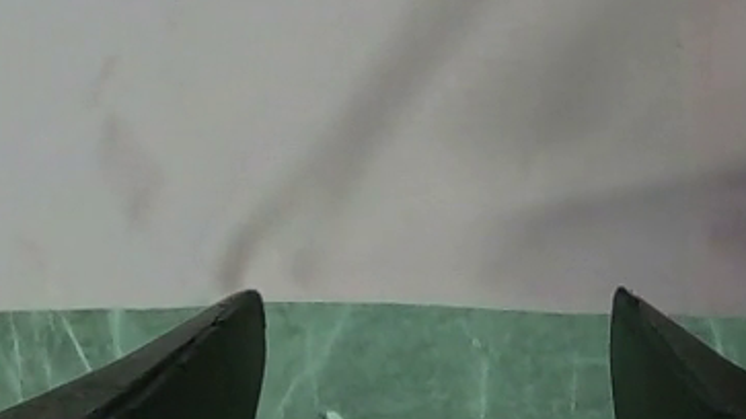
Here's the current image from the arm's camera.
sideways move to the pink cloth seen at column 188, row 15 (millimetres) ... left 67
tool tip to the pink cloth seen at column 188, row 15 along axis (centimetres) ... 9.3
